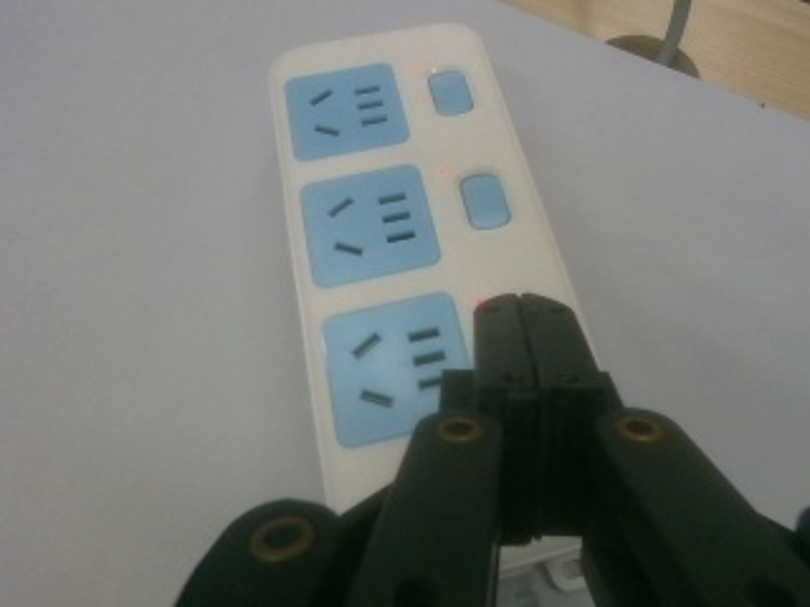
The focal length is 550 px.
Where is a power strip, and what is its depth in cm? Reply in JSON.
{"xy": [421, 236], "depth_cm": 15.0}
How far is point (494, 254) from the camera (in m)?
0.15
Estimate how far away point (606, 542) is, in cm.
7.1
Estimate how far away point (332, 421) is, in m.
0.13
